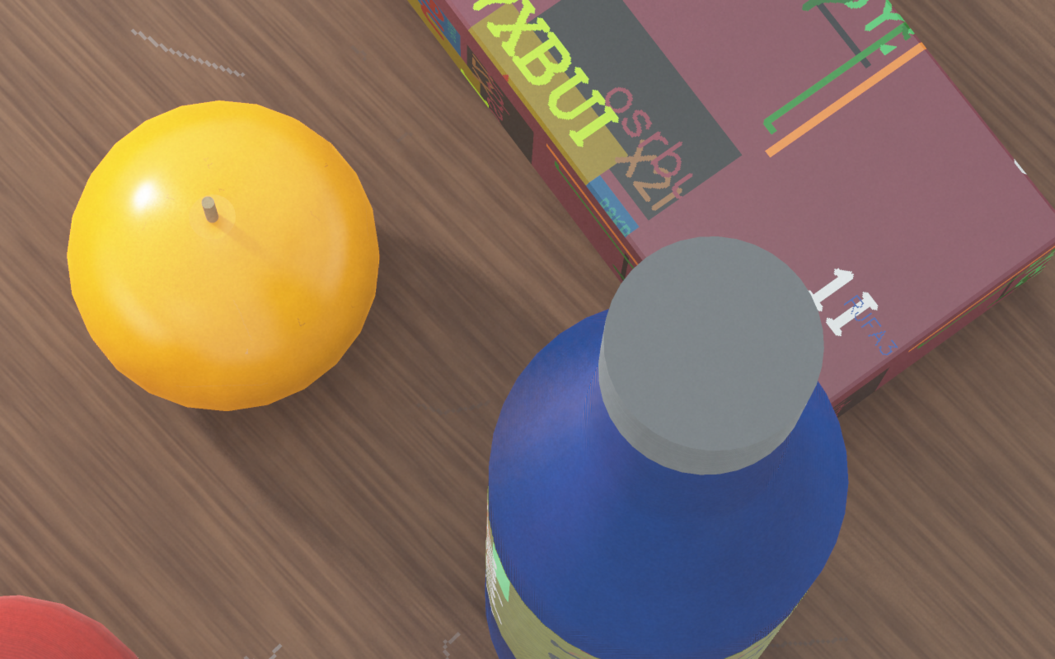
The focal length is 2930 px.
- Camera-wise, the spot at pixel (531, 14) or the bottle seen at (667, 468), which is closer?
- The bottle seen at (667, 468) is closest.
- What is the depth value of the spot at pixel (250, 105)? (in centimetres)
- Maybe 60.2 cm.
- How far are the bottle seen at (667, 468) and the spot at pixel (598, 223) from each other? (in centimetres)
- About 21.0 cm, straight-line.
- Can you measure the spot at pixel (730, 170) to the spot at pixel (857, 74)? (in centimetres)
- Roughly 3.4 cm.
